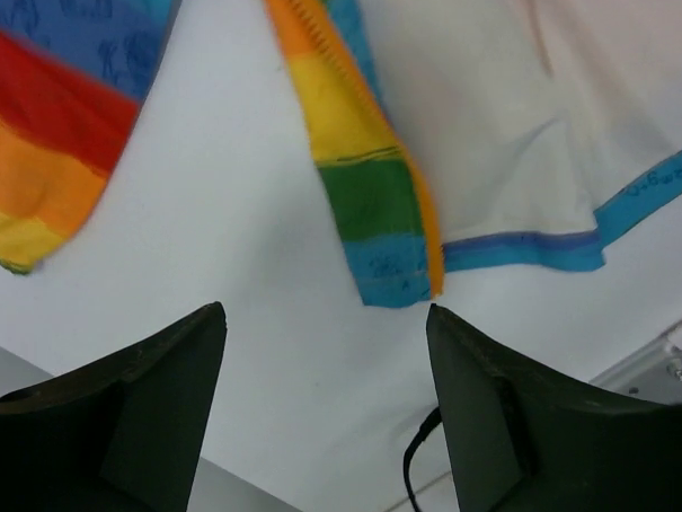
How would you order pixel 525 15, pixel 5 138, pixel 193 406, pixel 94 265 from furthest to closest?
pixel 94 265, pixel 5 138, pixel 525 15, pixel 193 406

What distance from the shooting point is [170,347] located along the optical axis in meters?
0.104

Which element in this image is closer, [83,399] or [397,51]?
[83,399]

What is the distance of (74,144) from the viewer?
0.920 ft

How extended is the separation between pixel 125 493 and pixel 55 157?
0.273 metres

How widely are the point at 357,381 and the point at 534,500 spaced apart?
28.4 cm

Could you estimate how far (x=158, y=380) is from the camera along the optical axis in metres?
0.097

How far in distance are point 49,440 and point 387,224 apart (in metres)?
0.219

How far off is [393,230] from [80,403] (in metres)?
0.212

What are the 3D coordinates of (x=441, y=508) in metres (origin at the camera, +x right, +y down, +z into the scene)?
(0.093, 0.233, 0.401)

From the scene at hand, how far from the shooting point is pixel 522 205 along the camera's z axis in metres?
0.251

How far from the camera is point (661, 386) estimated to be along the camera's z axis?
27.9 centimetres

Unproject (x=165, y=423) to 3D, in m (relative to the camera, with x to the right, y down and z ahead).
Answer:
(-0.040, 0.038, 0.100)

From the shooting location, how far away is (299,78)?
0.226 m

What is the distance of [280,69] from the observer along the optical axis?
24.0 cm

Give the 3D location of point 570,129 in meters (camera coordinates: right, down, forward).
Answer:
(0.119, -0.065, 0.226)

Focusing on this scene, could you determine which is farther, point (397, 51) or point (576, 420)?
point (397, 51)

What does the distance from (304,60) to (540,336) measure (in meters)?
0.228

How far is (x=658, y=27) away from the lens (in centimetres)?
19.8

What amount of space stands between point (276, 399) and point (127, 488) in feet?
0.989

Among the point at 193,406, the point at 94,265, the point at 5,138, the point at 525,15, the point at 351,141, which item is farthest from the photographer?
the point at 94,265

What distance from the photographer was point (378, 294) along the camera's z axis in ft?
0.928
